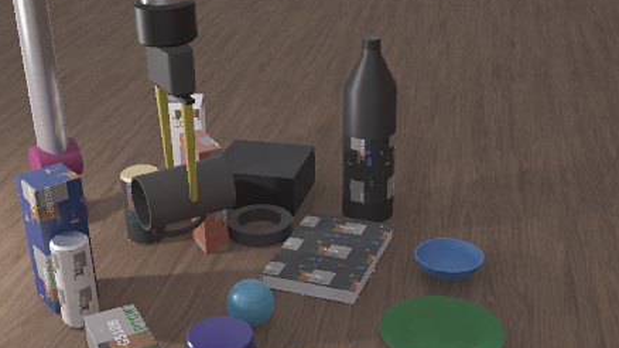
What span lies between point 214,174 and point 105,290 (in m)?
0.369

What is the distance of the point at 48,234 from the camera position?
3.836 ft

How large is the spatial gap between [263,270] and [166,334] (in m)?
0.187

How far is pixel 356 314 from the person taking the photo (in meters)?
1.216

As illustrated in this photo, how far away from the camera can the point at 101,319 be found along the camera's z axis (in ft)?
3.548

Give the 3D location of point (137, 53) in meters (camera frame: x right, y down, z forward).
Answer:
(-0.489, -0.343, 2.412)

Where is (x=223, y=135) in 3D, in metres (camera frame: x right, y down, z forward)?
(-0.186, -0.084, 1.841)

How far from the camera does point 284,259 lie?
1311mm

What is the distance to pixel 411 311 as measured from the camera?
1.204 meters

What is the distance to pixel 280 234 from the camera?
1.400 m

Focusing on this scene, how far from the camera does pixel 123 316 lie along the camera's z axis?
1087 millimetres

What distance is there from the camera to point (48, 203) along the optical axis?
3.787 ft

